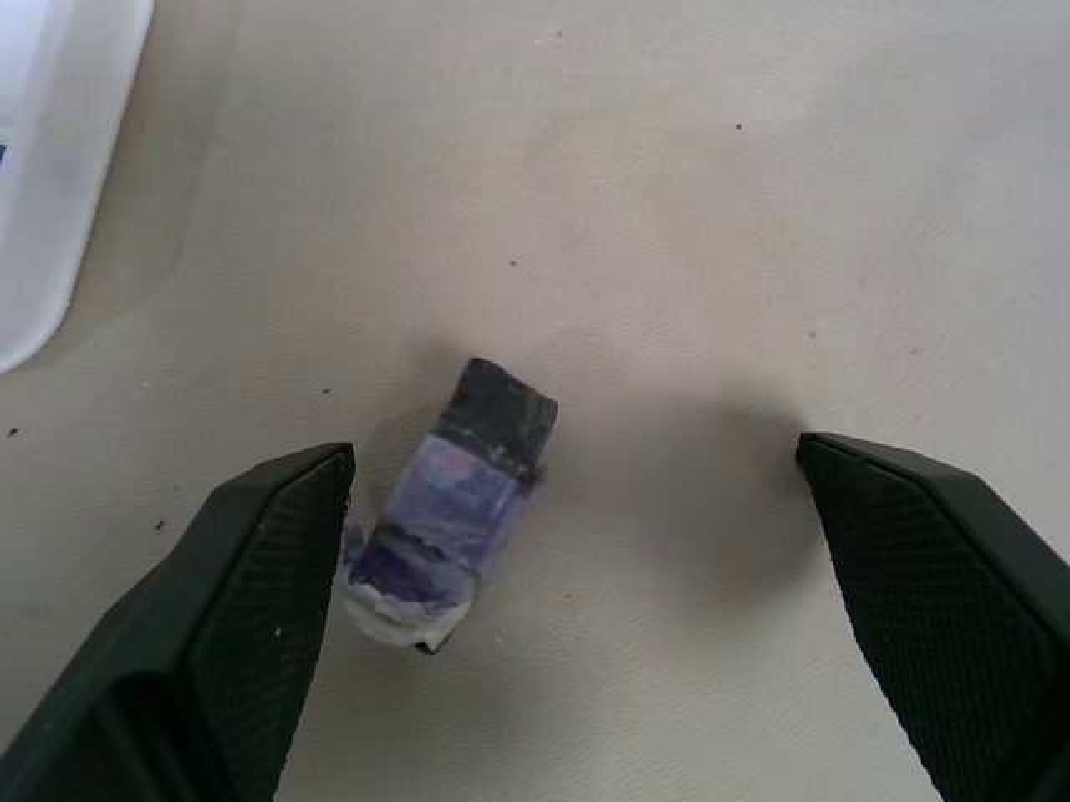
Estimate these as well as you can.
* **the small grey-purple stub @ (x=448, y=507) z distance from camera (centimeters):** 9
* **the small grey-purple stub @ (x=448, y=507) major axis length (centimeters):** 4
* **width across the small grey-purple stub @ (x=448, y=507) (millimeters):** 17
